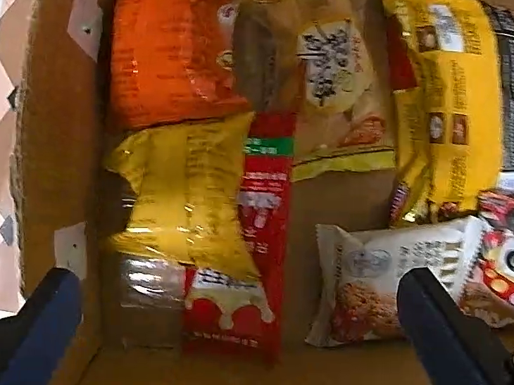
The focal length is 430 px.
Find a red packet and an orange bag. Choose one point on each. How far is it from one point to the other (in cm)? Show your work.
Red packet: pixel (273, 235), depth ≈ 21.5 cm
Orange bag: pixel (175, 48), depth ≈ 19.3 cm
Offset across the image ≈ 10.0 cm
Depth offset = 21.5 - 19.3 = 2.2 cm
Straight-line distance = sqrt(offset across the image^2 + depth offset^2) = sqrt(10.0^2 + 2.2^2) = 10.2 cm
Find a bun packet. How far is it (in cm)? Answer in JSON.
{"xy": [325, 65], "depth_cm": 21.1}
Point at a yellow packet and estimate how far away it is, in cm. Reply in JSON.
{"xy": [189, 193], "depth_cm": 19.2}
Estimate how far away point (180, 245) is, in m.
0.190
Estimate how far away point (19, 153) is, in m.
0.134
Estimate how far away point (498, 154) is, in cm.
22.0
